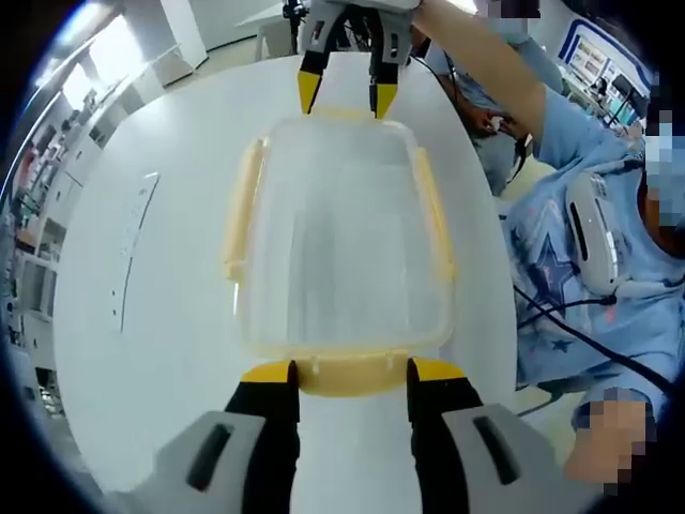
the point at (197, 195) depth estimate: 276mm.
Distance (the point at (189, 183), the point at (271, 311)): 254mm.
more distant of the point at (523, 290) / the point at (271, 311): The point at (523, 290).
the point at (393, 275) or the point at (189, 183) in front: The point at (393, 275).
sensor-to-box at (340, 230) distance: 251mm.
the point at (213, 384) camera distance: 193mm.
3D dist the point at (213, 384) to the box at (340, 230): 235mm.
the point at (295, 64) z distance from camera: 413mm.
